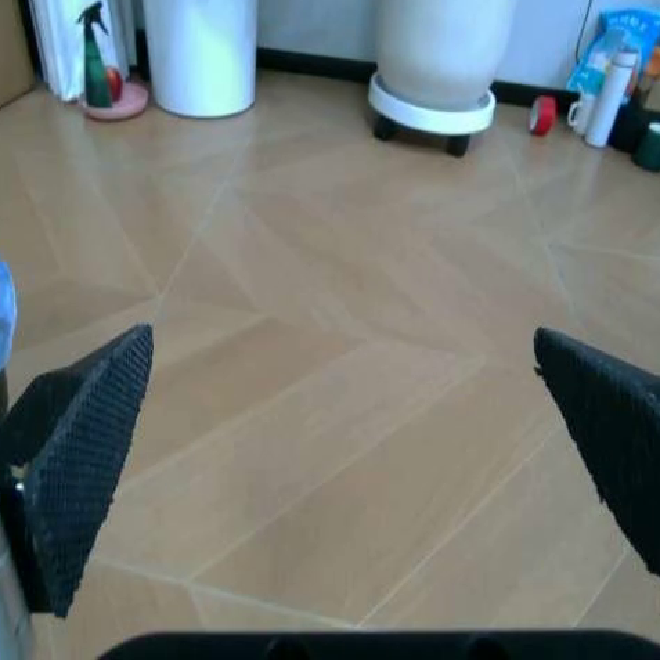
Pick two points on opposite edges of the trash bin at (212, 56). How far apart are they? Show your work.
Actual size ≈ 33.0 cm
Edges: (150, 56), (255, 56)
Apparent size = 255 - 150 = 105 px
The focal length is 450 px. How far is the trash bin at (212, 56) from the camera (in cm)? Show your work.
Depth = focal length · actual size / apparent size = 450 · 33.0 / 105 = 141.4 cm
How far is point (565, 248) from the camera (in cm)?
106.4
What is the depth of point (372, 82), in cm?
141.5
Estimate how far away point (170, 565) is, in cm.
53.5
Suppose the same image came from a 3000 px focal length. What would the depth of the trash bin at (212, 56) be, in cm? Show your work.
Depth = focal length · actual size / apparent size = 3000 · 33.0 / 105 = 942.9 cm
